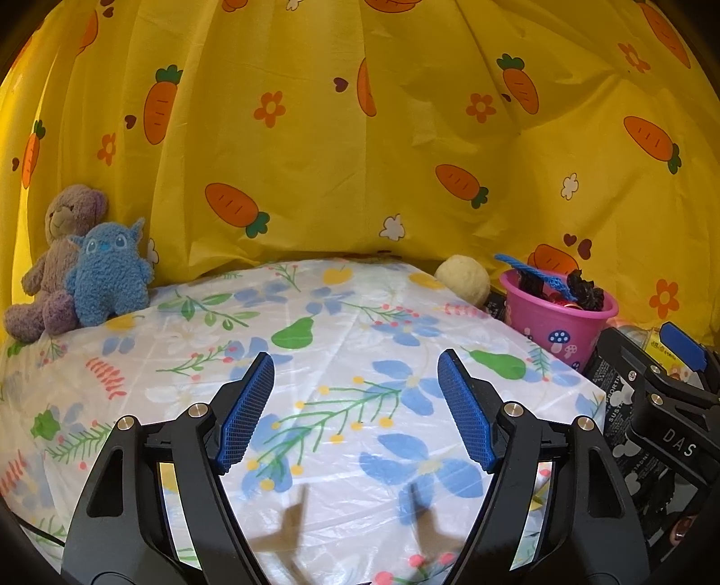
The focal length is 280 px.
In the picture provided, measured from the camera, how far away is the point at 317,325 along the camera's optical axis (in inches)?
16.17

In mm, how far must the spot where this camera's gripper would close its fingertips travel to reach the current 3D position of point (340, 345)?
240

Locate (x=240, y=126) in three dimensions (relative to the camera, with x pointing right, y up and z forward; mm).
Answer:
(-246, 343, 476)

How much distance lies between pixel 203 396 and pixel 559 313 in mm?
471

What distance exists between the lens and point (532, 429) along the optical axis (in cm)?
6.1

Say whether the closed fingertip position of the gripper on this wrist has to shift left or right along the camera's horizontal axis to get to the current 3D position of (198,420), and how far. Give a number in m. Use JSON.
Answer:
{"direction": "left", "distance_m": 0.048}

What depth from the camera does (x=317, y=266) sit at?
1.951 ft

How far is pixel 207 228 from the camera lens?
0.517 m

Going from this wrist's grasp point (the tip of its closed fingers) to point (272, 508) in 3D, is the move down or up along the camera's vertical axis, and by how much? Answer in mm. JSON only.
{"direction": "down", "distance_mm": 133}

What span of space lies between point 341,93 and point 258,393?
0.516m

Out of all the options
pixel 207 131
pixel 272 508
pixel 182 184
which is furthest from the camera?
pixel 207 131

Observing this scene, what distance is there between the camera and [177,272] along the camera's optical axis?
47.3 cm

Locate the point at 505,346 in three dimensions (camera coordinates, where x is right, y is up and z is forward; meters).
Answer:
(0.221, -0.088, 0.357)

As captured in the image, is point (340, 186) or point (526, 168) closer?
point (340, 186)

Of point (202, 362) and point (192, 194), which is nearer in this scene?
point (202, 362)

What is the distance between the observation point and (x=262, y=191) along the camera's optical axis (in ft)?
1.787

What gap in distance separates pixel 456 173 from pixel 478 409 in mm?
693

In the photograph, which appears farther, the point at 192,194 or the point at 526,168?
the point at 526,168

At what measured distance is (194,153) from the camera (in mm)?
421

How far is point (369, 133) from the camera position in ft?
1.519

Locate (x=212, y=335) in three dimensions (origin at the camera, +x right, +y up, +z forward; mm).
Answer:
(-215, -72, 366)

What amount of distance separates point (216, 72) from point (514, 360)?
75.6 cm

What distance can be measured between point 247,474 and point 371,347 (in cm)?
23.0

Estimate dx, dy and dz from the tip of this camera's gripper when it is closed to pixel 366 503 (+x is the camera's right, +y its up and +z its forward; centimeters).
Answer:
(0.8, -13.0, 3.0)

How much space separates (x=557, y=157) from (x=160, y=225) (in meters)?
0.913

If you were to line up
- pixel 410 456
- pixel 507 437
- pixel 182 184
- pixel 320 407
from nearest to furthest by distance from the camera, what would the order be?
1. pixel 507 437
2. pixel 410 456
3. pixel 320 407
4. pixel 182 184

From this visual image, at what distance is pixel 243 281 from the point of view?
0.521 m
